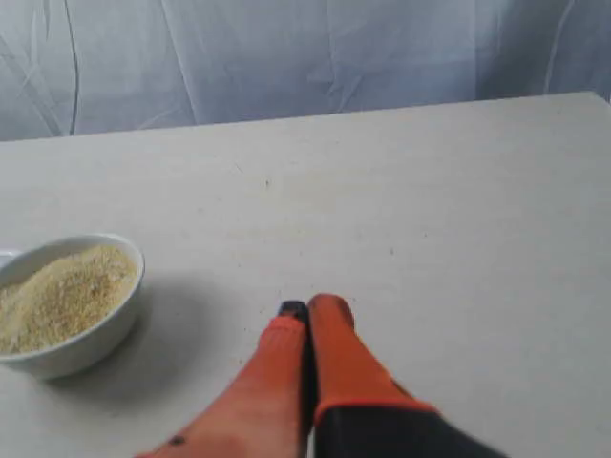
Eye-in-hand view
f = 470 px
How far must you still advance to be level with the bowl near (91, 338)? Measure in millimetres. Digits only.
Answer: 168
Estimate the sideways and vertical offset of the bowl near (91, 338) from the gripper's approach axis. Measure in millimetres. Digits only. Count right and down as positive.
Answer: [-142, 117]
